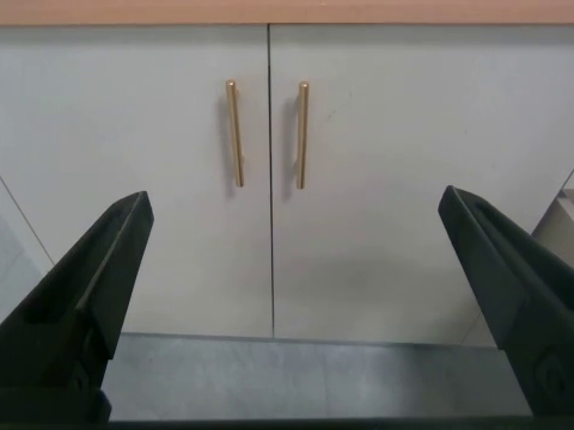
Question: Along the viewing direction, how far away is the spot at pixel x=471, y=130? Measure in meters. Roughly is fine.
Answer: 0.48 meters

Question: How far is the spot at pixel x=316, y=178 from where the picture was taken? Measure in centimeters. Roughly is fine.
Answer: 52 centimeters

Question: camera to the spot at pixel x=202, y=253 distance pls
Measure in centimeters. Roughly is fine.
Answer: 63 centimeters

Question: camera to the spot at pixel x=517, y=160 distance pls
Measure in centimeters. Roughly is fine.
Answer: 51 centimeters

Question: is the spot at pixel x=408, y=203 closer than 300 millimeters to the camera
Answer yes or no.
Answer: No

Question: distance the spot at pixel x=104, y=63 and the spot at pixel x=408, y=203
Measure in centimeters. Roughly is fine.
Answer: 42 centimeters

